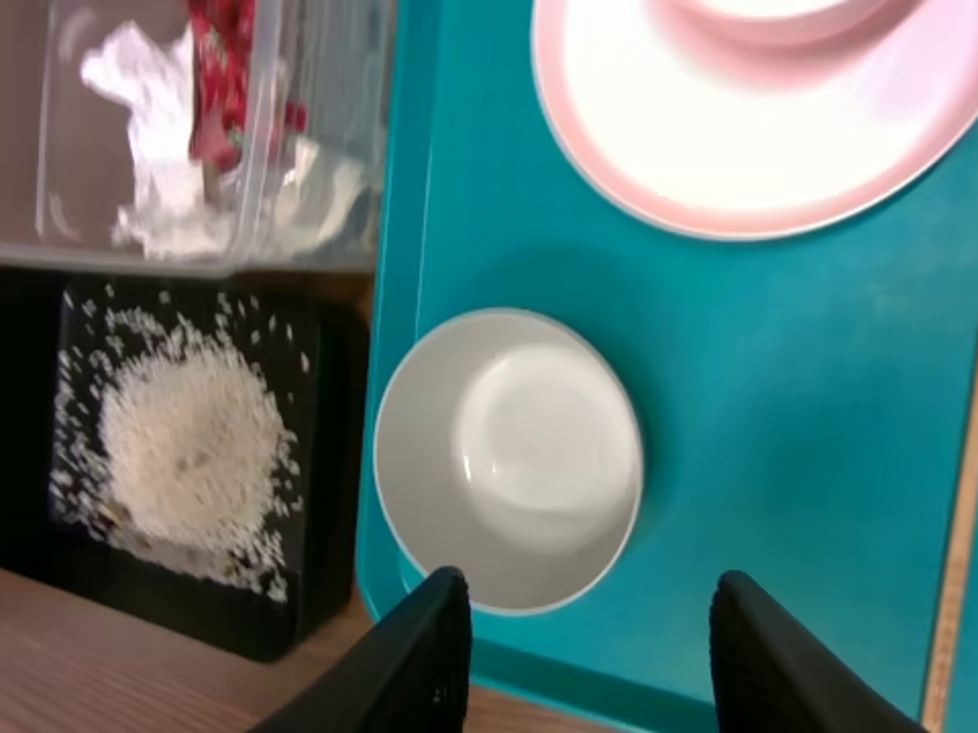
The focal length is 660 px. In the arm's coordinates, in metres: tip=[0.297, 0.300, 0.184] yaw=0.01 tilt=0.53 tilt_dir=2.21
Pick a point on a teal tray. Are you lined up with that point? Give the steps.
Teal tray: pixel (816, 469)
Where the gripper would land: (740, 447)
Offset right in the image ≈ 0.030 m
Offset up in the image ≈ -0.007 m
Image right, in the arm's axes = (cos(yaw), sin(yaw)) = (cos(0.01), sin(0.01)) = (1.000, 0.010)
Image up, in the arm's axes = (-sin(yaw), cos(yaw)) = (-0.010, 1.000)
Move = offset right × image right + offset up × image up = 0.030 × (1.000, 0.010) + (-0.007) × (-0.010, 1.000) = (0.030, -0.007) m
New position = tip + move = (0.297, 0.300) + (0.030, -0.007) = (0.327, 0.293) m
Distance to move = √(0.030² + (-0.007)²) = 0.031 m
Lined up (within 0.02 m)? 0.031 ≥ 0.02, so no
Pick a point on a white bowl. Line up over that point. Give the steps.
White bowl: pixel (512, 459)
Where the gripper would land: (740, 447)
Offset right in the image ≈ -0.105 m
Offset up in the image ≈ -0.011 m
Image right, in the arm's axes = (cos(yaw), sin(yaw)) = (cos(0.01), sin(0.01)) = (1.000, 0.010)
Image up, in the arm's axes = (-sin(yaw), cos(yaw)) = (-0.010, 1.000)
Move = offset right × image right + offset up × image up = -0.105 × (1.000, 0.010) + (-0.011) × (-0.010, 1.000) = (-0.105, -0.012) m
New position = tip + move = (0.297, 0.300) + (-0.105, -0.012) = (0.192, 0.288) m
Distance to move = √((-0.105)² + (-0.012)²) = 0.106 m
Already lined up (within 0.02 m)? 0.106 ≥ 0.02, so no
